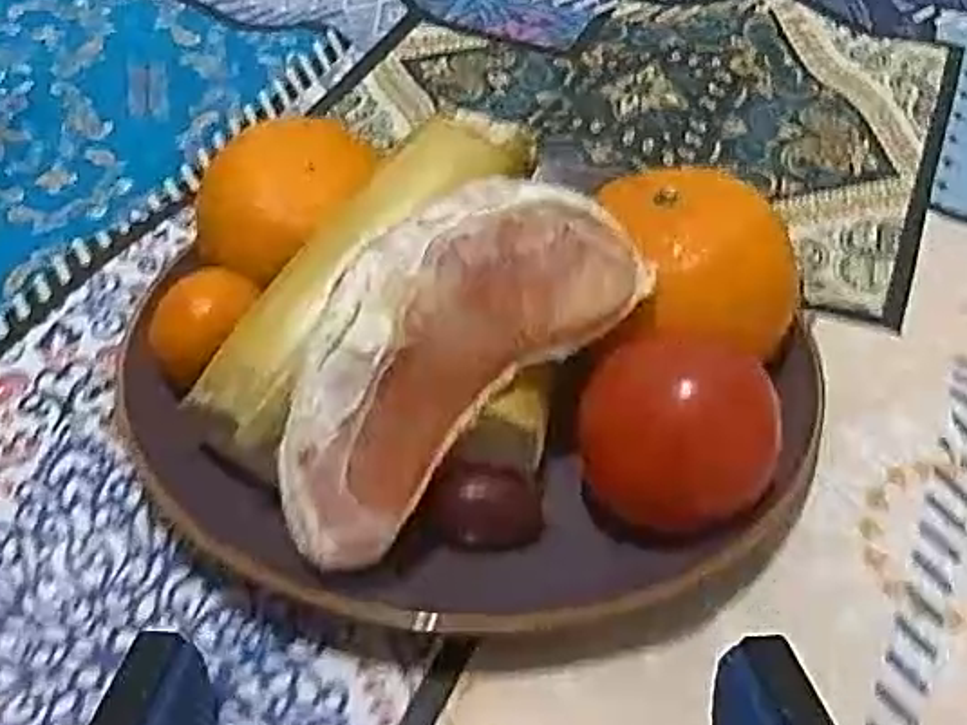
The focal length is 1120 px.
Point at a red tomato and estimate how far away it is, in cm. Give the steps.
Location: (682, 413)
Edges: (577, 435), (779, 435)
Span in pixels = 779 - 577 = 202 px
True span ≈ 4.8 cm
Depth = focal length · true span / span in pixels = 1120 · 4.8 / 202 = 26.6 cm
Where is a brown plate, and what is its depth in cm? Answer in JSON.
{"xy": [572, 577], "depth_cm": 25.6}
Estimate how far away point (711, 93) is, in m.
0.422
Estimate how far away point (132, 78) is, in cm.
43.5
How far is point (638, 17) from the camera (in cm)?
48.0
